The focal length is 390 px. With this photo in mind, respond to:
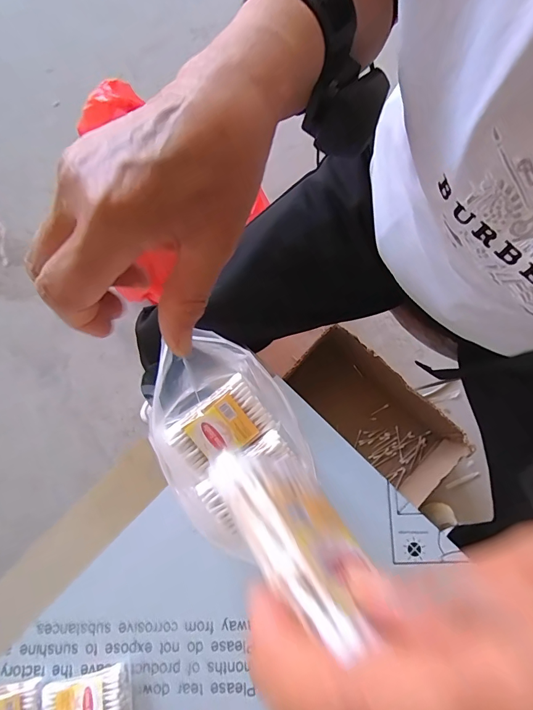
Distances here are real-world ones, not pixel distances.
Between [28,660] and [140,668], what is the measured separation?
0.375ft

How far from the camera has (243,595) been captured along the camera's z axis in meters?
0.408

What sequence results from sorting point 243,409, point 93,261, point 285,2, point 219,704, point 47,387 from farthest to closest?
point 47,387, point 219,704, point 243,409, point 285,2, point 93,261

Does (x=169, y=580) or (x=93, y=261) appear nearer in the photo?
(x=93, y=261)

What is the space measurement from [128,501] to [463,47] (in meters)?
0.453

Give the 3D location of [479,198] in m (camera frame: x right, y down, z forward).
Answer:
(0.111, -0.082, 0.196)

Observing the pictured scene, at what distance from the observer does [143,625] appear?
0.406 metres

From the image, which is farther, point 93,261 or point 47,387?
point 47,387

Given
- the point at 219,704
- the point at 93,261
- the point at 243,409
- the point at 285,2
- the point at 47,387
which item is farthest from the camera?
the point at 47,387

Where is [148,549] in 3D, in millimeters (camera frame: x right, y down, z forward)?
(-124, 206, 418)

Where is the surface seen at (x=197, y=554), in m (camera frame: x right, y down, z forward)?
(-0.072, 0.211, 0.415)

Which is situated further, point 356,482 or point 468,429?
point 468,429

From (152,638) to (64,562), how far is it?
0.392 feet

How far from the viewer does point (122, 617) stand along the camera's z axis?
0.408 m

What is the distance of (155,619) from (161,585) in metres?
0.032

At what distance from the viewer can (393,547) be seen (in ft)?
1.365

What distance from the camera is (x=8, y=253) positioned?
969 millimetres

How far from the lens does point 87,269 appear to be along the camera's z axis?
14.8 cm

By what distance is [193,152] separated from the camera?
149 mm

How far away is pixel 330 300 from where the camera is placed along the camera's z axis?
0.431m

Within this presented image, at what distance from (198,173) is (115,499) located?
37.3cm

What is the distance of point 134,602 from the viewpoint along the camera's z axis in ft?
1.348

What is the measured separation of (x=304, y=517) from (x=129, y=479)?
33.0 centimetres
